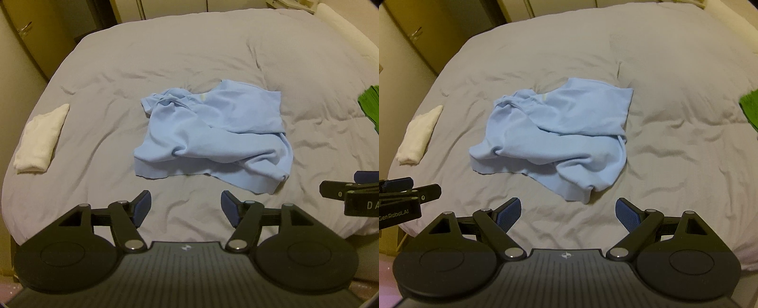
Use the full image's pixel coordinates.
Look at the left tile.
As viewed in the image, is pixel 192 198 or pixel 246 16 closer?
pixel 192 198

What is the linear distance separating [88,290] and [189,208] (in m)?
0.38

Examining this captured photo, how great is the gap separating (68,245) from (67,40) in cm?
272.3

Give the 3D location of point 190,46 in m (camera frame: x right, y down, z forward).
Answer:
(0.026, -0.527, 0.749)

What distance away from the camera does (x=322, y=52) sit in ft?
1.87

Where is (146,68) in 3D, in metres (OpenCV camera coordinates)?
(-0.166, -0.369, 0.687)

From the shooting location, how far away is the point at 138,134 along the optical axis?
0.53 metres

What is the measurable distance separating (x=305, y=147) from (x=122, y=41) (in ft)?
3.48

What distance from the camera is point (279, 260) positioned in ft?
0.16

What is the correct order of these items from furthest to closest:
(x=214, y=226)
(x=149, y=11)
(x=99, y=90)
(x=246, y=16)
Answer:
1. (x=149, y=11)
2. (x=246, y=16)
3. (x=99, y=90)
4. (x=214, y=226)

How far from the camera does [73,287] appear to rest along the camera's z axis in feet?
0.12

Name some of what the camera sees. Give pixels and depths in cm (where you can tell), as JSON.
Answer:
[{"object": "beige wooden cupboard", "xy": [173, 7], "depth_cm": 157.3}, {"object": "folded white cloth", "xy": [40, 140], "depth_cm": 52.3}, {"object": "grey bed cover", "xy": [189, 47], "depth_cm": 74.1}, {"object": "closet door", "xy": [24, 31]}, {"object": "crumpled light-blue cotton shirt", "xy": [213, 140], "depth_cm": 40.6}, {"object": "wrinkled grey sheet", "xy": [166, 59], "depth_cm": 70.7}]

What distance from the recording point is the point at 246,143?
411 millimetres

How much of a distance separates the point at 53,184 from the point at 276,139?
2.340ft

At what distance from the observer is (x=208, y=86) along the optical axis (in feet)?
1.98

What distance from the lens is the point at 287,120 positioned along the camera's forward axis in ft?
1.69

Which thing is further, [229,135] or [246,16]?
[246,16]

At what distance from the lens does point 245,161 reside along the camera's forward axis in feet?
1.34
